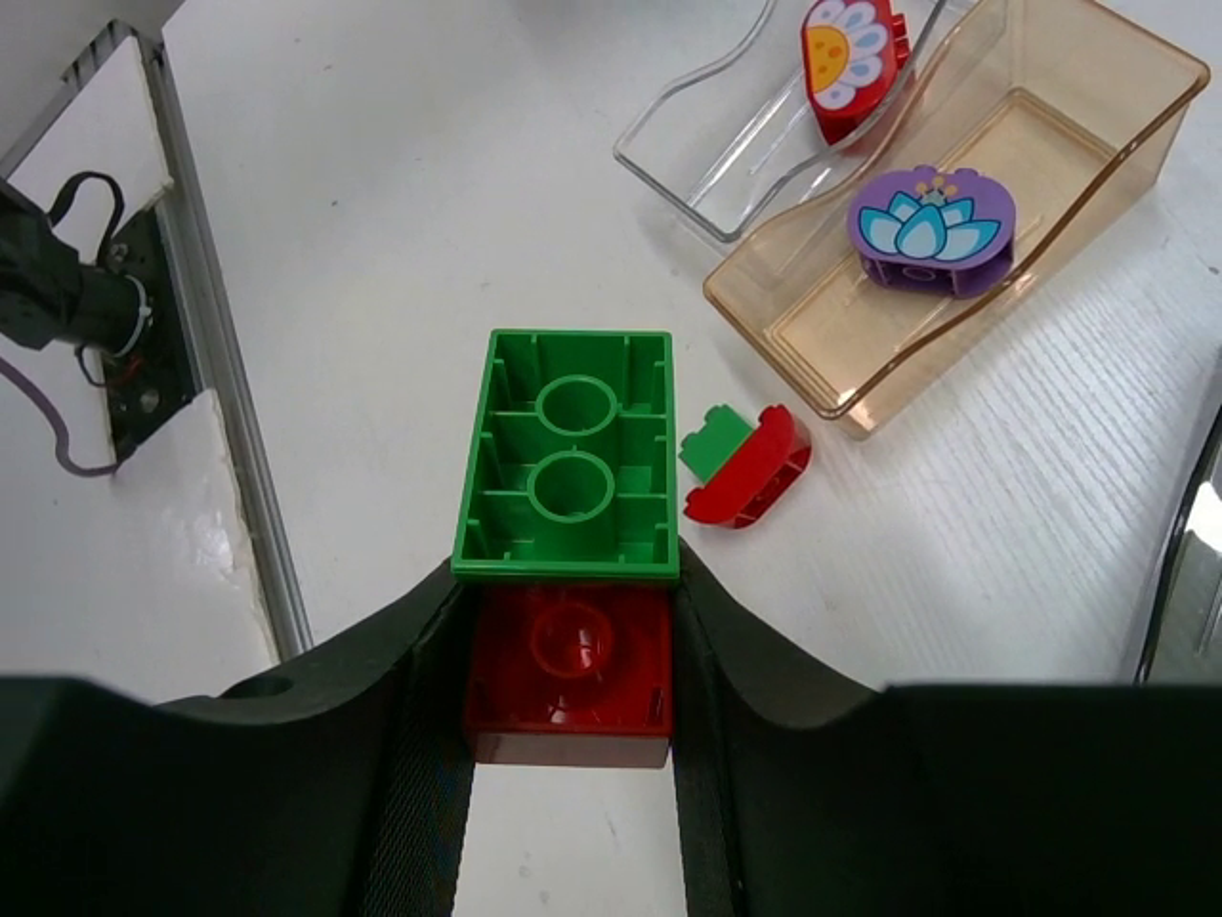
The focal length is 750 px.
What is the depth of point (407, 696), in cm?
8.3
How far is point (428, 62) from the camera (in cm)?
49.5
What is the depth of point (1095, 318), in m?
0.293
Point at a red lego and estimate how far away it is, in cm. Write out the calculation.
Pixel: (854, 42)
Opposite edges: (806, 72), (898, 72)
Size in the image = 898 - 806 = 92 px
Real size ≈ 3.9 cm
Depth = focal length · real size / size in the image = 750 · 3.9 / 92 = 31.8 cm
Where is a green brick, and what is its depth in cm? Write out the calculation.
Pixel: (569, 501)
Opposite edges: (470, 455), (674, 455)
Size in the image = 674 - 470 = 204 px
Real size ≈ 3.2 cm
Depth = focal length · real size / size in the image = 750 · 3.2 / 204 = 11.8 cm
